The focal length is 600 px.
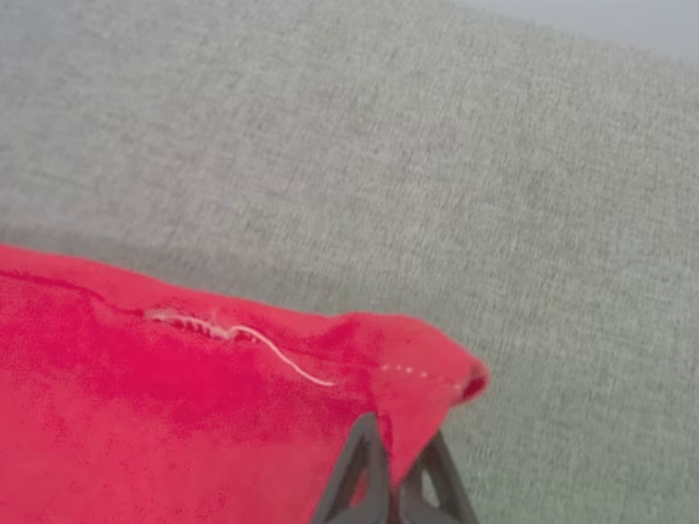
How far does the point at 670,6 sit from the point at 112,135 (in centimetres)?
34.8

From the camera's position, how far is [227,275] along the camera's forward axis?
0.170 metres

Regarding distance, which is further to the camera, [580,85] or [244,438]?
[580,85]

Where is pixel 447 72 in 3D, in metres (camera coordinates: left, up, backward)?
(-0.033, 0.063, -0.205)

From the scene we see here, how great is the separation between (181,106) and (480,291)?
0.111m

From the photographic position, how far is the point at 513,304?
167 mm

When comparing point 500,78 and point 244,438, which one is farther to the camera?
point 500,78

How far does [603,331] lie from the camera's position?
16.4cm

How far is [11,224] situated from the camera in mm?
178

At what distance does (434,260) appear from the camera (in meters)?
0.173

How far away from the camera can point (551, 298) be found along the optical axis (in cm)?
16.8

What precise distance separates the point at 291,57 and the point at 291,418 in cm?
12.3

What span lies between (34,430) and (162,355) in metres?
0.036

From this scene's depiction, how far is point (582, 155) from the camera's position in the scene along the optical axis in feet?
0.625

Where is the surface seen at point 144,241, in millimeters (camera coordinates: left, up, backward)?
(58, 5, -175)

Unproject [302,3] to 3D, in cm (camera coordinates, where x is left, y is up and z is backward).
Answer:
(1.6, 9.0, -21.9)

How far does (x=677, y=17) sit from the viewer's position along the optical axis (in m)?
0.378

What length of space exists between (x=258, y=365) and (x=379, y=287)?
0.041 metres

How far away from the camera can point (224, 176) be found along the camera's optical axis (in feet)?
0.608
